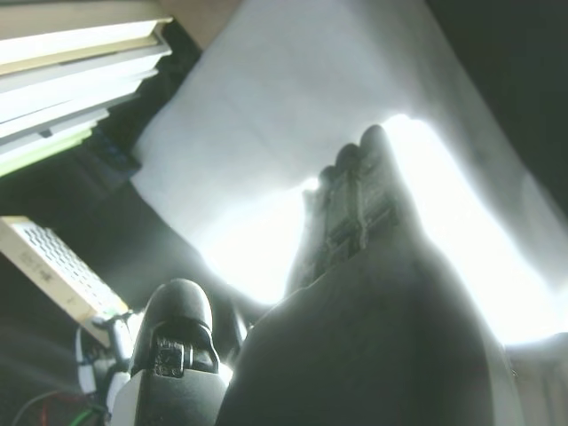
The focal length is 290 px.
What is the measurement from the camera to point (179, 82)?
0.409 metres

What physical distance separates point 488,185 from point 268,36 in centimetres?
33.8

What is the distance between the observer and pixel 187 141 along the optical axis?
46.6 centimetres

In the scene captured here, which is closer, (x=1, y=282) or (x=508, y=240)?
(x=508, y=240)

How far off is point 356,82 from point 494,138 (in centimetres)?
23.7

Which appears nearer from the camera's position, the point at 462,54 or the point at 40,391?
the point at 462,54

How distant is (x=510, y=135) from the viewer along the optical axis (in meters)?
0.423

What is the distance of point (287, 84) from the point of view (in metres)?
0.346

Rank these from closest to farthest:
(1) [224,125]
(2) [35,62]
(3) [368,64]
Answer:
(2) [35,62] → (3) [368,64] → (1) [224,125]

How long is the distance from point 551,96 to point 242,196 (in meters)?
0.456

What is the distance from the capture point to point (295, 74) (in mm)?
335

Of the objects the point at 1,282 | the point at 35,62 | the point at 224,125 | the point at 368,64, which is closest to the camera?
the point at 35,62

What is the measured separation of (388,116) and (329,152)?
8.4cm

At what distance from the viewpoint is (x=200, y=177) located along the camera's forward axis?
49.9 centimetres

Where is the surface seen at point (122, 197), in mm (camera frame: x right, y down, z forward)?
(-381, -61, 612)

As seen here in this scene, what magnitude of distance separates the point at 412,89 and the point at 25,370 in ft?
3.219

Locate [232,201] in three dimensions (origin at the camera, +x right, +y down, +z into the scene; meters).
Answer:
(-0.124, -0.044, 0.504)

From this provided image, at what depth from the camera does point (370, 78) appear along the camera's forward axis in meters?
0.309

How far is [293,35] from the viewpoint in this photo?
31.0cm

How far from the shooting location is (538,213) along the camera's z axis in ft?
1.539

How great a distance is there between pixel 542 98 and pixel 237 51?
396mm

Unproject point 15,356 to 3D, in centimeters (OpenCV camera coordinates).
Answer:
(-66.4, 29.9, 65.1)
